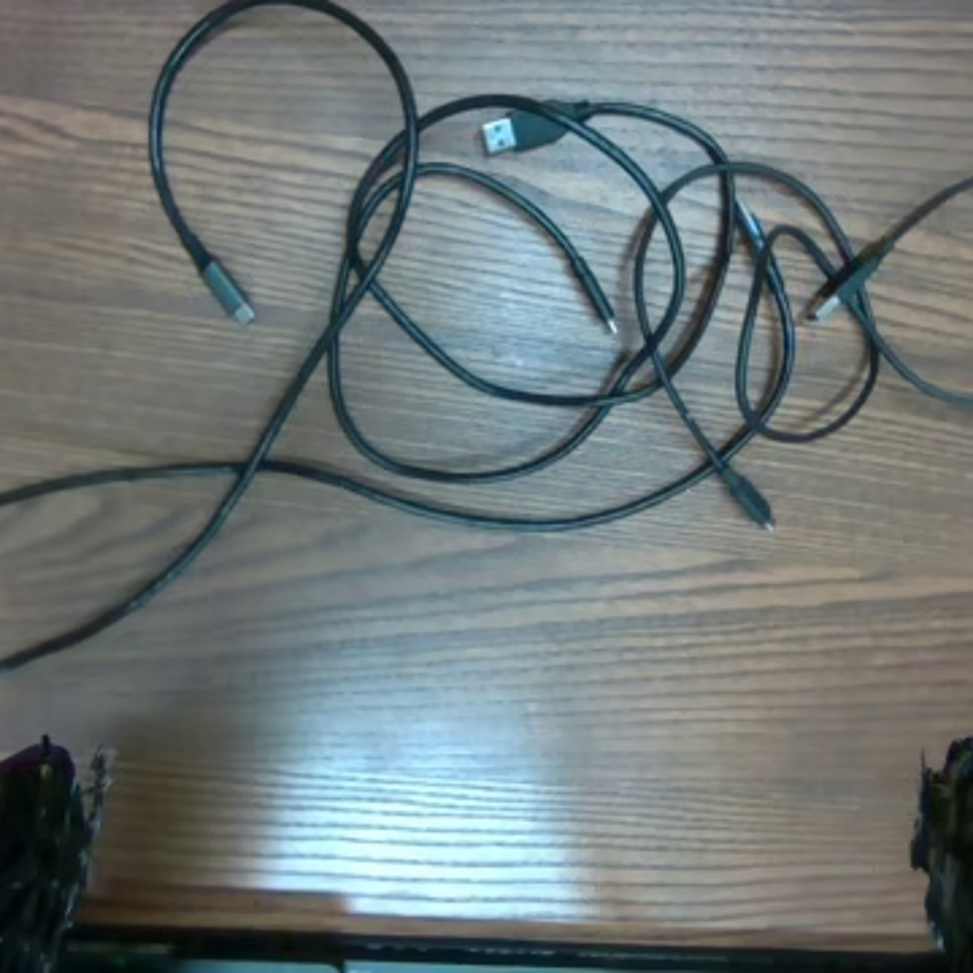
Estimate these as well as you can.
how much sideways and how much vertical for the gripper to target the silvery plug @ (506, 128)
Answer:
Before approaching the silvery plug @ (506, 128), the arm must first move 0.5 cm left and 4.6 cm up.
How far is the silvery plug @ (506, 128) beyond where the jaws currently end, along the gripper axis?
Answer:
Ignoring sideways offset, the silvery plug @ (506, 128) is ahead of the fingertips along the gripper's axis by 32.6 cm.
